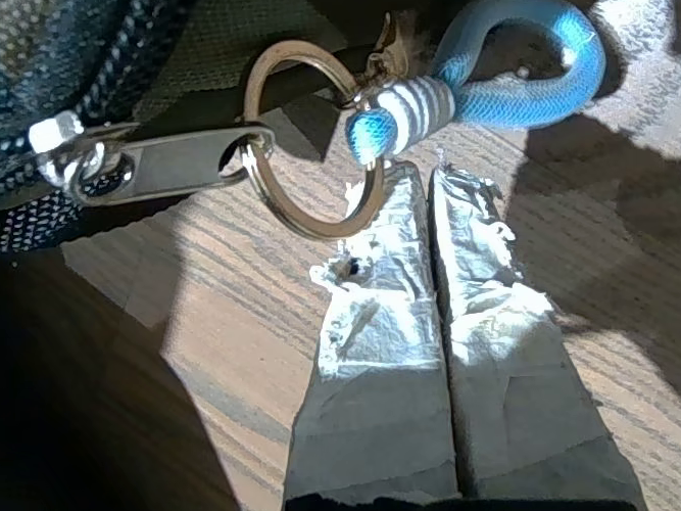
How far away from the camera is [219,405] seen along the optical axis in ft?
1.103

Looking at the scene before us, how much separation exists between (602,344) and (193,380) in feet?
0.653

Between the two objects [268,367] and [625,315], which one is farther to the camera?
[268,367]

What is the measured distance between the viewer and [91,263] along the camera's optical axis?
0.333 meters

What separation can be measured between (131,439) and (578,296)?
0.261 metres

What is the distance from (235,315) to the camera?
30.8 cm

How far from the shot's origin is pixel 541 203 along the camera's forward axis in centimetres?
22.5

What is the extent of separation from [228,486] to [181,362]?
77 millimetres

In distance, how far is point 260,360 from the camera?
31.2cm

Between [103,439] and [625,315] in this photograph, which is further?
[103,439]

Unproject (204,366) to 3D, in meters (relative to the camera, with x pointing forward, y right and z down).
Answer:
(0.330, -0.067, 0.054)

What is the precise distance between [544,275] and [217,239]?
0.466 ft

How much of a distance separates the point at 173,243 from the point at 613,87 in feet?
0.654

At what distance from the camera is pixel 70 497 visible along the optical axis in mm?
355

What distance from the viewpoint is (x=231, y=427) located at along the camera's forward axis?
1.113 ft

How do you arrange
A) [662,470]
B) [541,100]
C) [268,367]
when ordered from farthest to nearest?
1. [268,367]
2. [662,470]
3. [541,100]

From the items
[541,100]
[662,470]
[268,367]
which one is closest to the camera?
[541,100]

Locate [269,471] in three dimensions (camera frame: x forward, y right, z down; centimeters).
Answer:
(34.0, -3.6, 10.9)

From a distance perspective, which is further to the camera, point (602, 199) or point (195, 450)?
point (195, 450)

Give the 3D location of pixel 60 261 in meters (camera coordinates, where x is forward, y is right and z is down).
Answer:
(0.342, -0.143, 0.003)

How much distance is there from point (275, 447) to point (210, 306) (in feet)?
0.259

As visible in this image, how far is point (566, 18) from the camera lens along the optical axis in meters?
0.183

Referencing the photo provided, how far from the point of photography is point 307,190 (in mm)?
260
